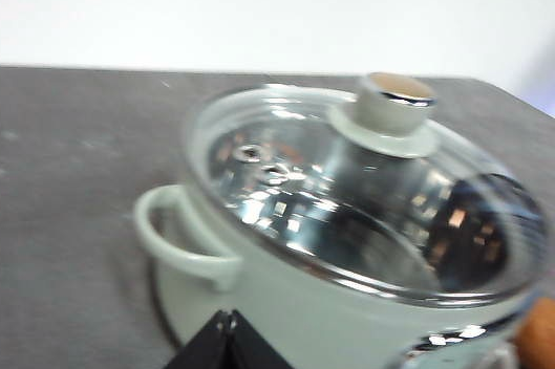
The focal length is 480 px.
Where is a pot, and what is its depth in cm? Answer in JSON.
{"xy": [400, 312], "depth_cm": 22.6}
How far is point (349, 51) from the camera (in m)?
0.87
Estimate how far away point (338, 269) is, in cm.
22.7
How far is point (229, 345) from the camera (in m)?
0.11
